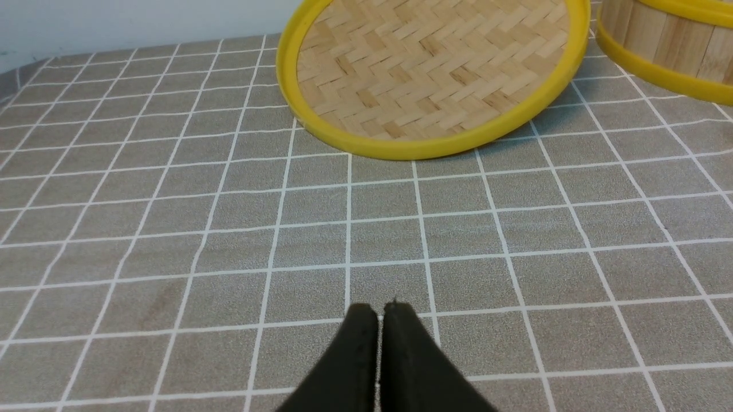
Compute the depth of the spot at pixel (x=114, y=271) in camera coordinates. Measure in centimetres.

32.6

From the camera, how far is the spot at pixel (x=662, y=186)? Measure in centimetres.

34.2

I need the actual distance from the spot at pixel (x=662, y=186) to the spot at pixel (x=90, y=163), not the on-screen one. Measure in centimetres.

42.3

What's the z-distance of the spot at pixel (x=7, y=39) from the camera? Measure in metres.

0.564

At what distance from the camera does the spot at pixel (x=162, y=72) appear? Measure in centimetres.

52.4

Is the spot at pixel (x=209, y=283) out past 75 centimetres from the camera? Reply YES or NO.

NO.

